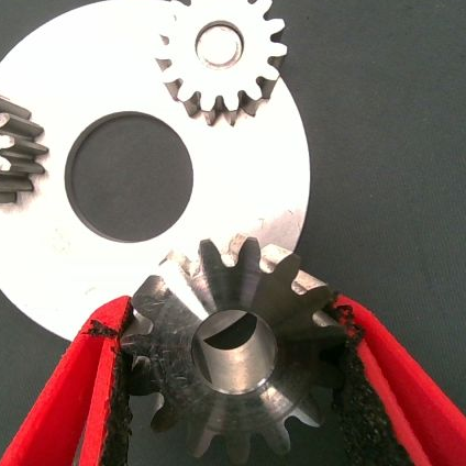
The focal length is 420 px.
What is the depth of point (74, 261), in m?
0.171
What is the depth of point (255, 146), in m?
0.164
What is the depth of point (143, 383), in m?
0.080
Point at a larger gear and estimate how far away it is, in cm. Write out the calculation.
Location: (199, 301)
Edges: (219, 433), (251, 238)
Size in the image = √((251 − 219)² + (433 − 238)²) = 198 px
Physical size ≈ 3.6 cm
Distance from the camera = focal length × physical size ÷ size in the image = 420 × 3.6 ÷ 198 = 7.6 cm
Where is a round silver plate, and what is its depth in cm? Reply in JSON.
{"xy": [87, 67], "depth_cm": 16.8}
